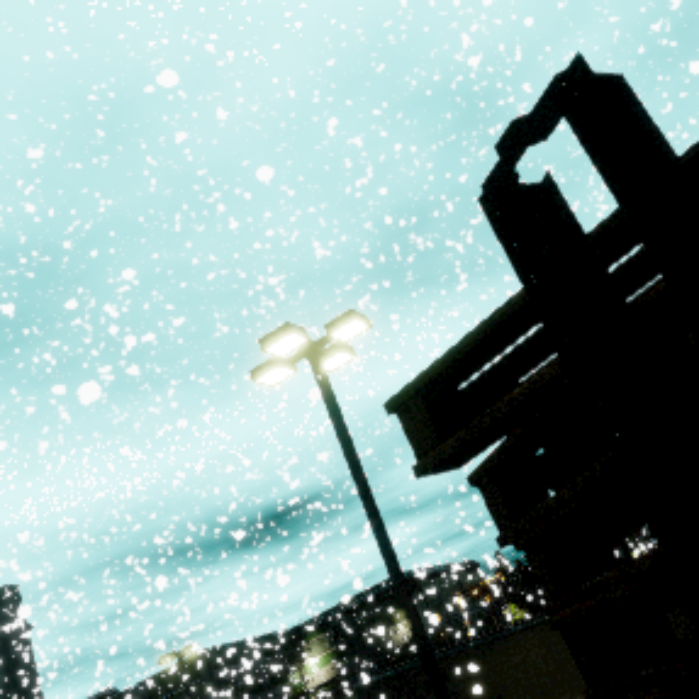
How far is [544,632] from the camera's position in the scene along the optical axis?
19752 mm

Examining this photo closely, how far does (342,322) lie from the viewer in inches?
574

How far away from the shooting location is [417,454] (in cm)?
207

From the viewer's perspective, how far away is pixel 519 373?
7.54 feet

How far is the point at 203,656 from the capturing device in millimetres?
83314

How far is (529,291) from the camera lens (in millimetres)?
1582

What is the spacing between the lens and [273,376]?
15491 mm

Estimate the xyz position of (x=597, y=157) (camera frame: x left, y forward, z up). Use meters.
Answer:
(-0.45, 1.33, 0.35)

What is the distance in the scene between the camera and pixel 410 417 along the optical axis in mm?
2083

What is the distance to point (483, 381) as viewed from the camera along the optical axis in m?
2.25
